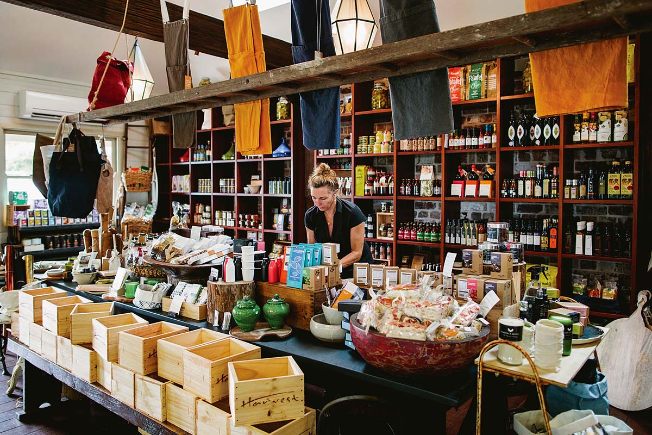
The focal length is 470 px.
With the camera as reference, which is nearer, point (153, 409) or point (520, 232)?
point (153, 409)

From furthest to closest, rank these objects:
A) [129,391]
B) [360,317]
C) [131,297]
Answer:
[131,297], [129,391], [360,317]

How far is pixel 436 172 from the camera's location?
16.4 feet

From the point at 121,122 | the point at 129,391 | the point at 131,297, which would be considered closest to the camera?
the point at 129,391

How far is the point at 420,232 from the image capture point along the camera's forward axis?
484 centimetres

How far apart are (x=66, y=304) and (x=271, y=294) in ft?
5.12

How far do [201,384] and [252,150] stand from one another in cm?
164

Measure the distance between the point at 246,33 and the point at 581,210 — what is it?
3.29 metres

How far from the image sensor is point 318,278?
254 centimetres

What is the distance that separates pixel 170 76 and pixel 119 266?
5.53 ft

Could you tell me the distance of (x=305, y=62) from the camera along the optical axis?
90.0 inches

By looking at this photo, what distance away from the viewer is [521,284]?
2.62m

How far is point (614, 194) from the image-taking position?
3.80 meters

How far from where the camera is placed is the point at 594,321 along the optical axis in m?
4.02

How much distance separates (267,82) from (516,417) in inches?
83.5

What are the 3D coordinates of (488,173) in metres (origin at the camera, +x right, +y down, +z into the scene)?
(1.56, -0.43, 4.48)

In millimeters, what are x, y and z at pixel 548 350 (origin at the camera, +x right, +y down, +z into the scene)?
(903, 542, 1895)

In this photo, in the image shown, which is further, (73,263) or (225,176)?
(225,176)

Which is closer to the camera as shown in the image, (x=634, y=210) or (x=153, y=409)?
(x=153, y=409)

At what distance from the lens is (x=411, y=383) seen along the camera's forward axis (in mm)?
1854

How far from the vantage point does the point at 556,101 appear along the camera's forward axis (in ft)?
5.82

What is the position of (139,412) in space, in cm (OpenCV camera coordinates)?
(-94, 98, 234)

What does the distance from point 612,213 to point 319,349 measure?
3.20m
